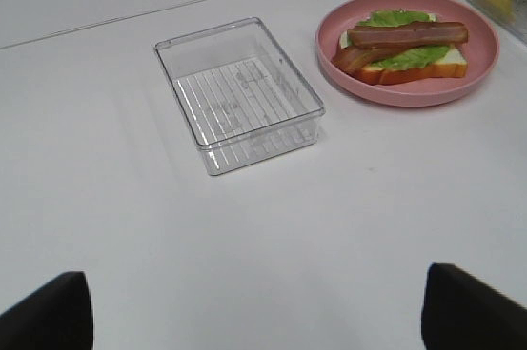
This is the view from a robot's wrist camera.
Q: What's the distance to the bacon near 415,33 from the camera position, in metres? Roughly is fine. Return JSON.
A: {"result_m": 0.55}
